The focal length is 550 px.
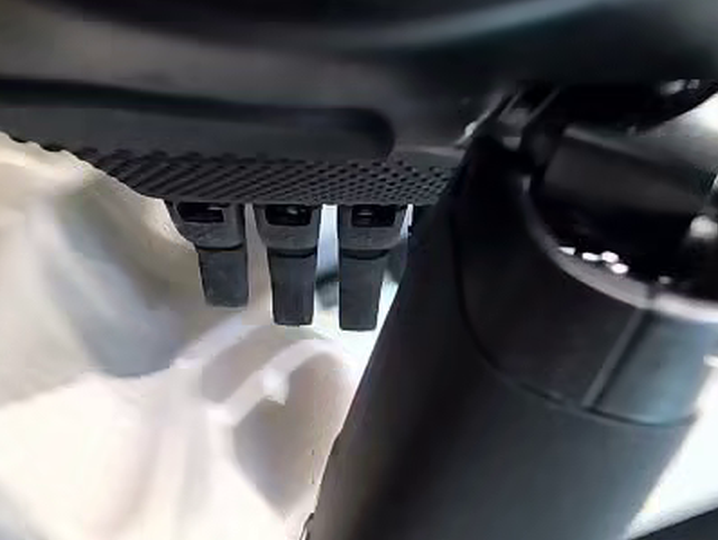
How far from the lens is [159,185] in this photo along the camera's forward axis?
0.281ft

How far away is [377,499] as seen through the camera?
0.067 meters

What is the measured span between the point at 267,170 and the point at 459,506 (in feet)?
0.174

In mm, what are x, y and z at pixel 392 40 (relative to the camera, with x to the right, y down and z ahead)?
(3, -20, 50)

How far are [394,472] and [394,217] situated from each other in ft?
0.244

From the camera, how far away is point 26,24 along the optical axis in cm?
4.8

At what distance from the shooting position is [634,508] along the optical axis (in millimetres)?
61

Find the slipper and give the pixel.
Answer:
(6, 445)

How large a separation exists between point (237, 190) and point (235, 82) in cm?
3.8

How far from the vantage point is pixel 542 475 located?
0.056m

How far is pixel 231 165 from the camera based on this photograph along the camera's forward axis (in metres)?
0.080

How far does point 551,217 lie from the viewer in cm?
5.4

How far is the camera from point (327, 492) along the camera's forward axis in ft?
0.253

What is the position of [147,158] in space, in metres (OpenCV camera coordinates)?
(-0.029, -0.015, 0.074)
